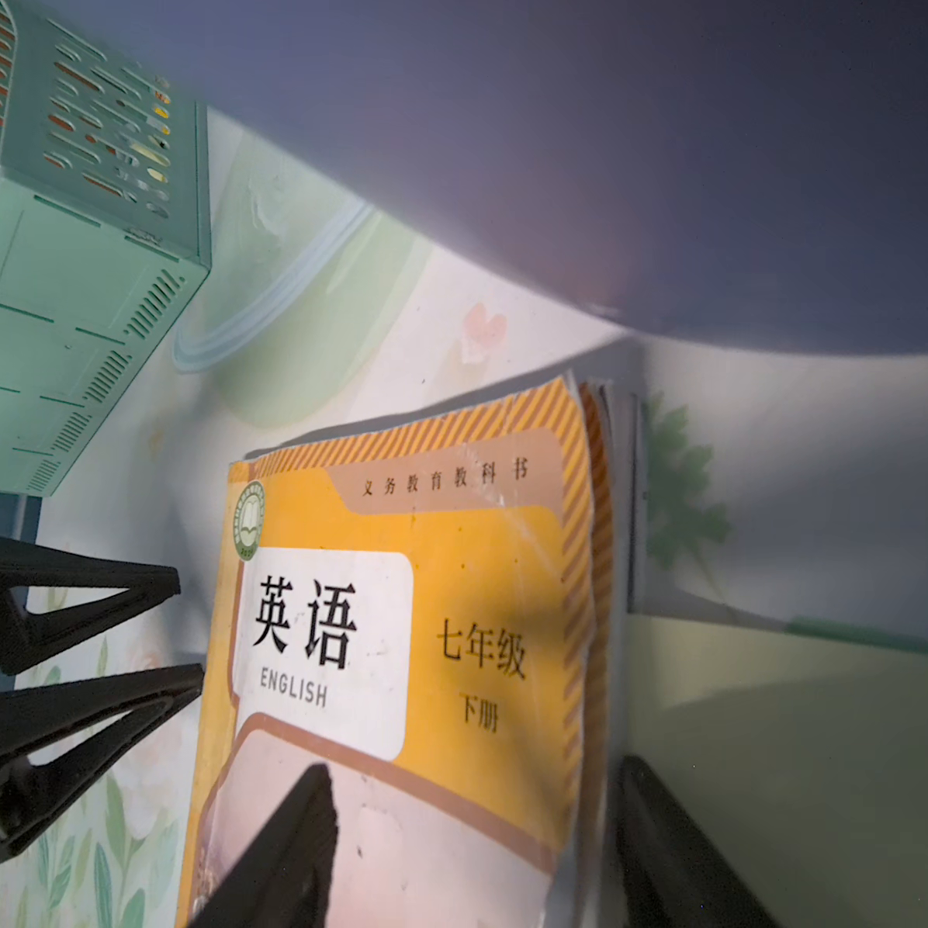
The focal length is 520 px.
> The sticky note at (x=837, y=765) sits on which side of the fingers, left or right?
right
